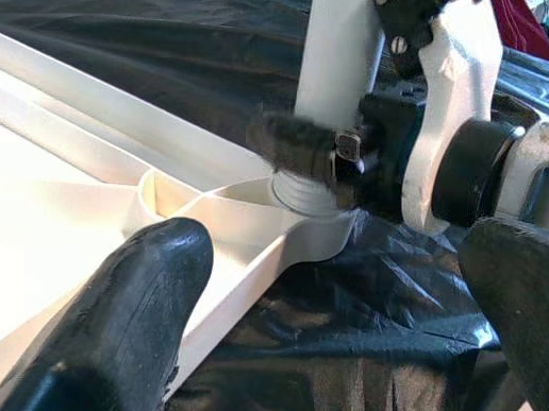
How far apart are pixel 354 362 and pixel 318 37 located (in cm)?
14.0

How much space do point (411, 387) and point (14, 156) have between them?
258 millimetres

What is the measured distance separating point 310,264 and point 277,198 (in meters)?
0.040

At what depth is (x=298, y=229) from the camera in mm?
215

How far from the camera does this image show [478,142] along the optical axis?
0.155 m

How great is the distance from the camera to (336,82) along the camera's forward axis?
18.7 cm

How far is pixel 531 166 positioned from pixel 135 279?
0.135 metres

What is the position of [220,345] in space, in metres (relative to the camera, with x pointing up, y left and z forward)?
(-0.060, 0.023, 0.187)

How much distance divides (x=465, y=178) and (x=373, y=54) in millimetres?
67

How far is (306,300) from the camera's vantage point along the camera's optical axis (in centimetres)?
21.0

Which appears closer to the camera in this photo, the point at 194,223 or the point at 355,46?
the point at 194,223

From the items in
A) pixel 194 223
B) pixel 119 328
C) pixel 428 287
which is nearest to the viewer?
pixel 119 328

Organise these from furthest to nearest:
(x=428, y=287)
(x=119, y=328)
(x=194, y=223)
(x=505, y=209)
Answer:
1. (x=428, y=287)
2. (x=505, y=209)
3. (x=194, y=223)
4. (x=119, y=328)

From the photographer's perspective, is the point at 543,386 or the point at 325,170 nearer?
the point at 543,386

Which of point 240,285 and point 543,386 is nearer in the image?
point 543,386

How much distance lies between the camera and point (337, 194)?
0.183 m

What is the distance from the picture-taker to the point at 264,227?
22.4cm

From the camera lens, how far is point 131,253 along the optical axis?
76 mm

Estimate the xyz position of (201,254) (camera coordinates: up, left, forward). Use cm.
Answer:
(-1.1, 1.6, 9.5)

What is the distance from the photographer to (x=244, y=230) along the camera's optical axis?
0.226 meters

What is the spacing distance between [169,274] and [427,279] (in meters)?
0.184

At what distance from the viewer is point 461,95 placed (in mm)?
154

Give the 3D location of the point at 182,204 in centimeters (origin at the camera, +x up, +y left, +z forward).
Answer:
(0.0, 4.6, 22.3)
